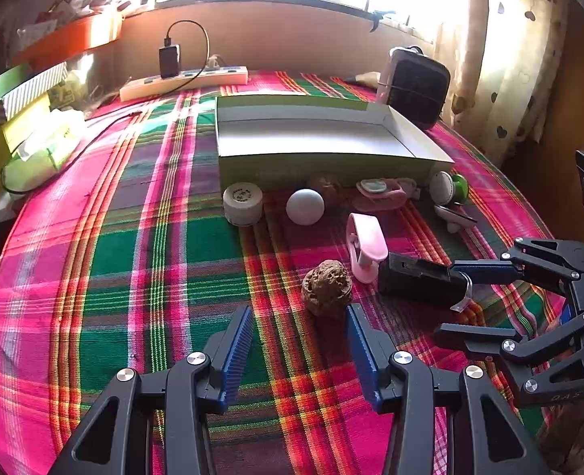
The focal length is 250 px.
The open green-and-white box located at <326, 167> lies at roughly 188 millimeters from the camera.
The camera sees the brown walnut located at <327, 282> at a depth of 116 millimeters.
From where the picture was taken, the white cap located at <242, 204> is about 158 millimeters away.
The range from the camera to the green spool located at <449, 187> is 200 millimeters.
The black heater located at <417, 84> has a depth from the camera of 300 millimeters.
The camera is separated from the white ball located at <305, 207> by 164 millimeters.
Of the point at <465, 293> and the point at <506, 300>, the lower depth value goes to the point at <465, 293>.
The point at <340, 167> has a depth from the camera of 191 millimeters.
